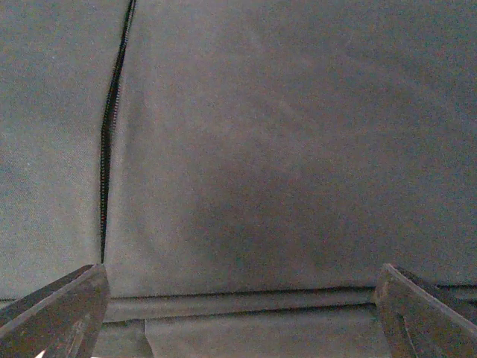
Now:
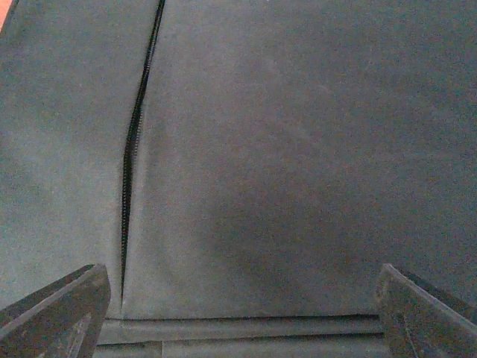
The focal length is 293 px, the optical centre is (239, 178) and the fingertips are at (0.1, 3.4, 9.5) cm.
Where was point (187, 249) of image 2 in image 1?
[169, 225]
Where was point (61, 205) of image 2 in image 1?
[35, 181]
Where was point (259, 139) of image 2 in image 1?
[242, 113]
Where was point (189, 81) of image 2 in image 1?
[169, 54]
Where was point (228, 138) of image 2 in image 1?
[210, 112]
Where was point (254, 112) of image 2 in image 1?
[236, 87]
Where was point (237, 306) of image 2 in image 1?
[221, 281]
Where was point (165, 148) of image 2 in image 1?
[144, 122]
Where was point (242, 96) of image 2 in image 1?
[224, 70]
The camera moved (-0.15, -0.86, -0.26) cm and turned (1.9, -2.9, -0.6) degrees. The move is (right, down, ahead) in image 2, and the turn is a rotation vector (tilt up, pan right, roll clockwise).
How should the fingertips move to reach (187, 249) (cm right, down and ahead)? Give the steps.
In image 1: (169, 225)
Lens distortion: small
With the camera's turn undone = (169, 225) rotated by (-1.9, 2.9, 0.6) degrees = (184, 234)
Disparity in y = 234 − 249 = -15 px
Pixels from centre = 234 − 178 = 56 px
Depth = (focal length × move down − pixels from centre × move ahead) / disparity = (293 × (-0.86) − 56 × (-0.26)) / (-15) = (-251.98 − (-14.56)) / (-15) = -237.42 / (-15) = 15.8 cm
Right of the camera = (x − centre x) × depth / focal length = (187 − 239) × 15.8 / 293 = -2.8 cm
Down from the camera = (y − centre y) × depth / focal length = (249 − 178) × 15.8 / 293 = 3.8 cm
Offset = (right, down, depth) − fingertips = (-2.8, 3.8, 15.8) − (0.1, 3.4, 9.5) = (-2.9, 0.4, 6.3) cm
Between the fingers? no
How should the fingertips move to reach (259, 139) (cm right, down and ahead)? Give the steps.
In image 1: (242, 113)
Lens distortion: small
With the camera's turn undone = (242, 113) rotated by (-1.9, 2.9, 0.6) degrees = (257, 123)
Disparity in y = 123 − 139 = -16 px
Pixels from centre = 123 − 178 = -55 px
Depth = (focal length × move down − pixels from centre × move ahead) / disparity = (293 × (-0.86) − (-55) × (-0.26)) / (-16) = (-251.98 − 14.3) / (-16) = -266.28 / (-16) = 16.6 cm
Right of the camera = (x − centre x) × depth / focal length = (259 − 239) × 16.6 / 293 = 1.1 cm
Down from the camera = (y − centre y) × depth / focal length = (139 − 178) × 16.6 / 293 = -2.2 cm
Offset = (right, down, depth) − fingertips = (1.1, -2.2, 16.6) − (0.1, 3.4, 9.5) = (1.0, -5.6, 7.1) cm
Between the fingers? no
